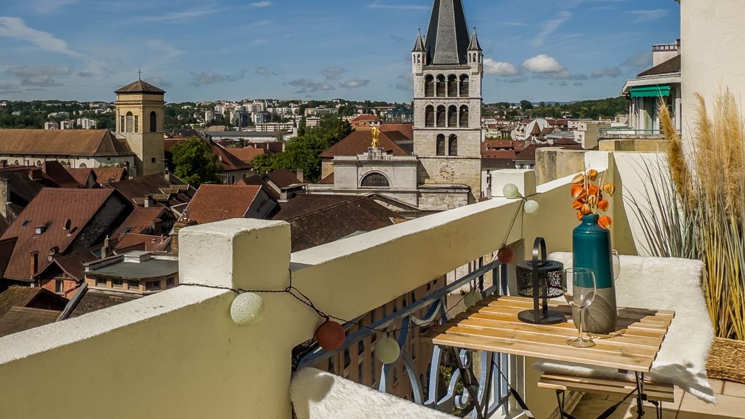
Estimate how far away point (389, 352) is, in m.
1.922
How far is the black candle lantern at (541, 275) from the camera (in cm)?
220.7
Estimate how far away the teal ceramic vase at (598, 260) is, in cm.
216.6
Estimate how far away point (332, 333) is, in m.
1.725
